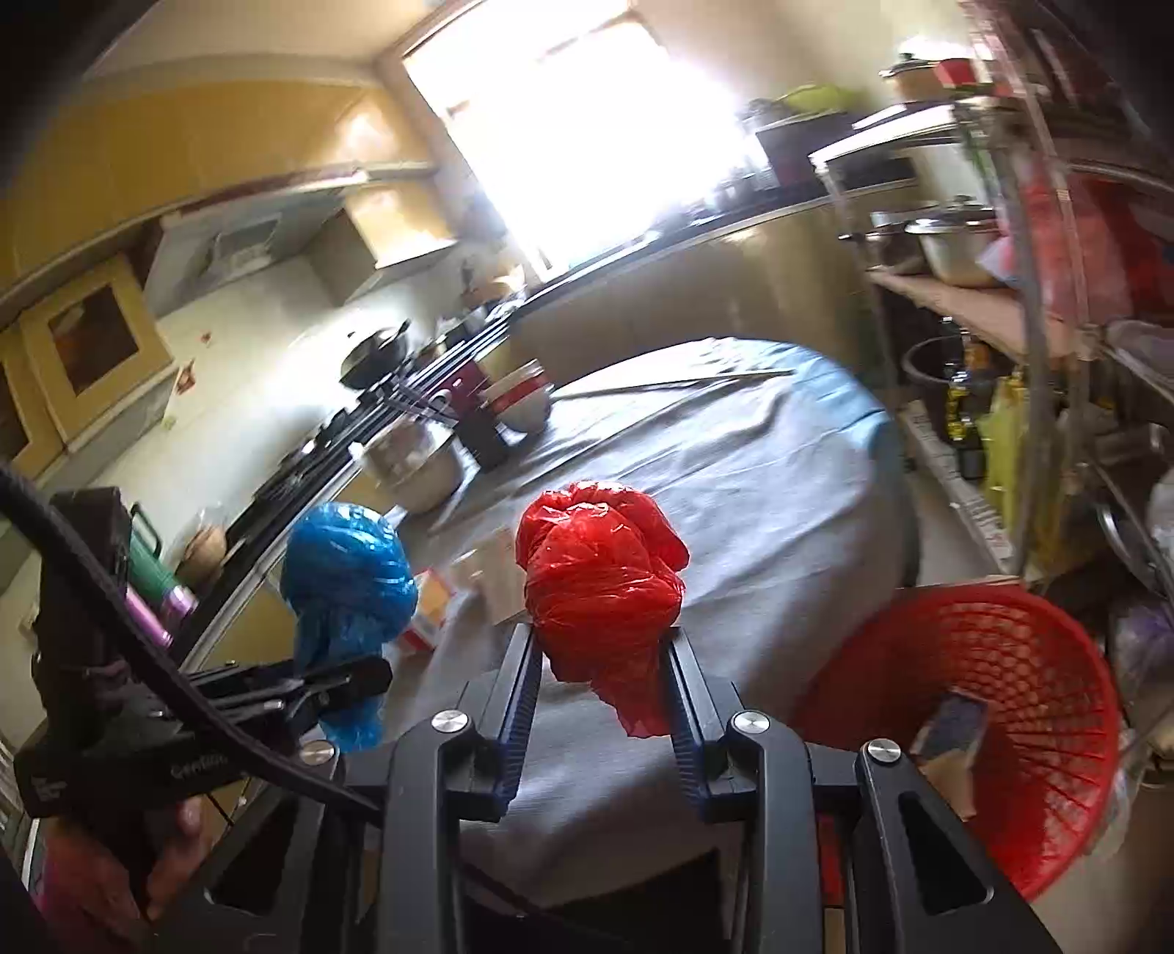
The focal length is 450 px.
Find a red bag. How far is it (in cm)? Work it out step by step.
Position in the image: (599, 580)
Opposite edges: (525, 599), (678, 616)
Size in the image = √((678 - 525)² + (616 - 599)²) = 154 px
Actual size ≈ 4.1 cm
Depth = focal length × actual size / size in the image = 450 × 4.1 / 154 = 12.0 cm
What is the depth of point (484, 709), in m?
0.08
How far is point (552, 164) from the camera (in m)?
1.73
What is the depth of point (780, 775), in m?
0.06
